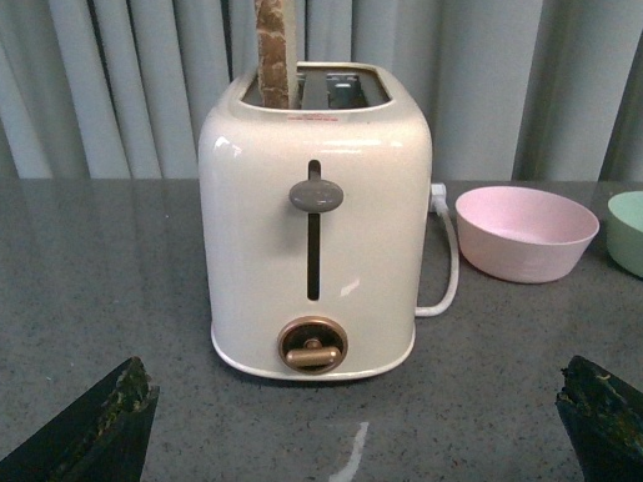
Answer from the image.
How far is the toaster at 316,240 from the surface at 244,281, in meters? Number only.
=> 0.05
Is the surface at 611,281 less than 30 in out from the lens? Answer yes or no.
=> yes
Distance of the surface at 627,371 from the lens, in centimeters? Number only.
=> 33
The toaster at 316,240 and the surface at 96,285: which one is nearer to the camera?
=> toaster at 316,240
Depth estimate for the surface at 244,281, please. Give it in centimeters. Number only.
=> 27
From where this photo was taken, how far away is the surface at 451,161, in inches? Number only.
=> 25
